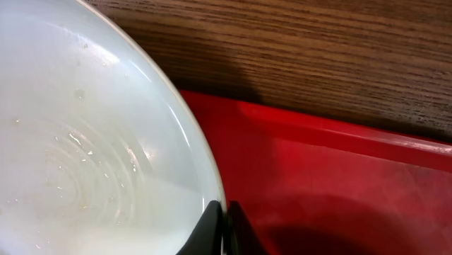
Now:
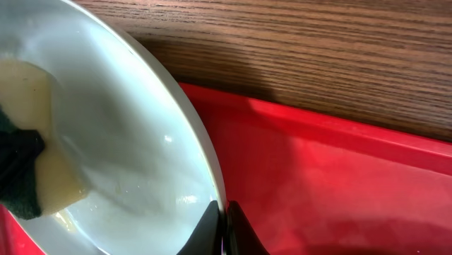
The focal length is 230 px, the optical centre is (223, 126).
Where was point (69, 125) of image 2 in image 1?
out of view
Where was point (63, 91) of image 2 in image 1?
out of view
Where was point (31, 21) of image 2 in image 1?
out of view
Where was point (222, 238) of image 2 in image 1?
on the gripper
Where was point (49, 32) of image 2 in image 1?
out of view
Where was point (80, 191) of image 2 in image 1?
out of view
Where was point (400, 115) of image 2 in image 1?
[299, 98]
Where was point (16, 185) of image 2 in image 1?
out of view
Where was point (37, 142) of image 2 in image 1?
out of view
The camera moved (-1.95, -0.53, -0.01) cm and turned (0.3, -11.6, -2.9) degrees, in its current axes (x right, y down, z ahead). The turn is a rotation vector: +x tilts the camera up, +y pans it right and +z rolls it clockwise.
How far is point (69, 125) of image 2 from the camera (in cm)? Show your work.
Same point in image 1: out of view, so can't triangulate
Estimated depth ≈ 13.4 cm
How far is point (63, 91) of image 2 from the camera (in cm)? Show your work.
Same point in image 1: out of view, so can't triangulate
Estimated depth ≈ 12.7 cm
